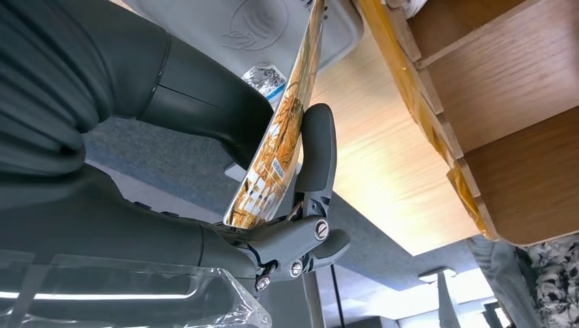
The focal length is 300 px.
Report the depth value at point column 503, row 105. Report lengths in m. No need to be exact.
Approximately 0.17 m.
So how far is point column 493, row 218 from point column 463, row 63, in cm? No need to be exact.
Approximately 9 cm.
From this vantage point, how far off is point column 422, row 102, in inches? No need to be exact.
Approximately 5 in.
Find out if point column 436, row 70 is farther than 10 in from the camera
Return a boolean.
False
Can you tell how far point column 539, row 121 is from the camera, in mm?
Approximately 174 mm.
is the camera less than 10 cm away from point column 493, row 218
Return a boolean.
False
